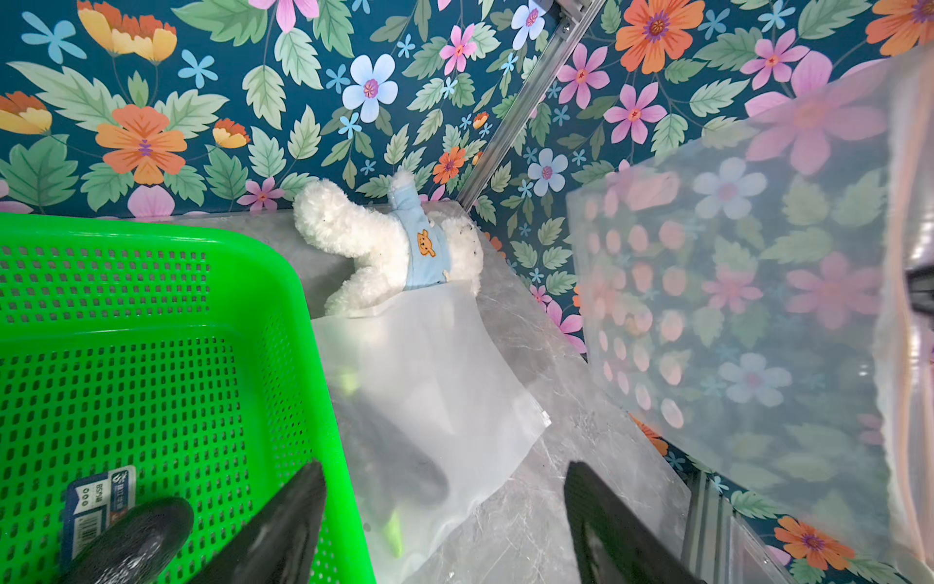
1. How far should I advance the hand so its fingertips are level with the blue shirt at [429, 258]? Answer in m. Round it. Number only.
0.37
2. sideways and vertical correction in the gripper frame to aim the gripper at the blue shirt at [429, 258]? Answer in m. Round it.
left: 0.03 and down: 0.08
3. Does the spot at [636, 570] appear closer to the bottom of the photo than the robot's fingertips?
yes
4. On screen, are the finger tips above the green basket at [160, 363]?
no
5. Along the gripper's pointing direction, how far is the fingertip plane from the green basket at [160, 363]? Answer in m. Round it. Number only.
0.18
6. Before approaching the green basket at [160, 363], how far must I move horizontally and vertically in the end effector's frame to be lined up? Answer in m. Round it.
left: 0.26 and down: 0.10
